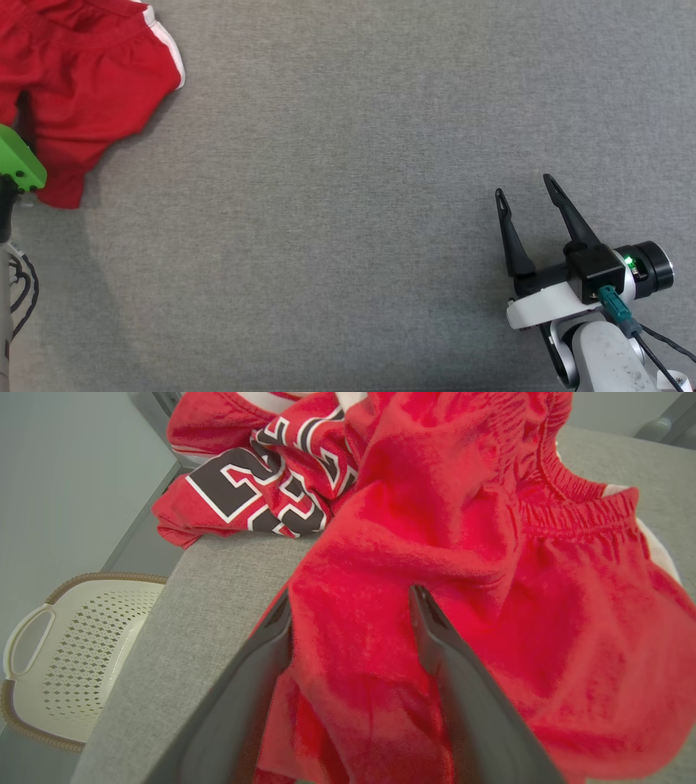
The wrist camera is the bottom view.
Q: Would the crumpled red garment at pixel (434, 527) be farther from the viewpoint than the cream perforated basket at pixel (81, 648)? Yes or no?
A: no
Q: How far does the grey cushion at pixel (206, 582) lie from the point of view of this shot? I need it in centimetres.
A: Estimated at 17.3 cm.
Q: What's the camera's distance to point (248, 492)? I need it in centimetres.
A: 16.3 cm or so.
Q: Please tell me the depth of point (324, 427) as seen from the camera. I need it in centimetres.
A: Estimated at 12.3 cm.
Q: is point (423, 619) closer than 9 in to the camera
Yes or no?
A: yes
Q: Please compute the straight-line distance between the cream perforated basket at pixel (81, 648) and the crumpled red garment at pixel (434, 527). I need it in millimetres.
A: That's roughly 625 mm.
